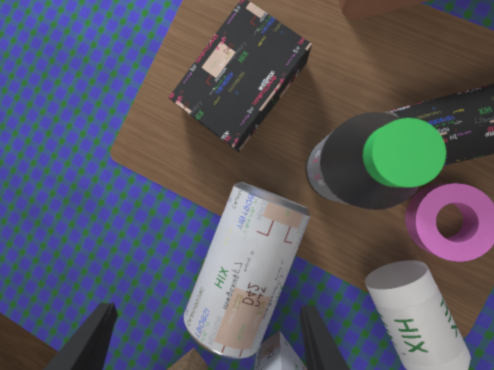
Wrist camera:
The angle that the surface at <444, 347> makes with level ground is 9 degrees.
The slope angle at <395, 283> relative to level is 88 degrees.
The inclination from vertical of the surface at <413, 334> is 61 degrees.
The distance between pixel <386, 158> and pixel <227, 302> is 14.5 cm.
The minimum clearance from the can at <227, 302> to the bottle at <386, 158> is 1.6 cm.
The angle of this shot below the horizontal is 85 degrees.
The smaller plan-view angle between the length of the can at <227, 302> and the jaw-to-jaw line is 69 degrees.
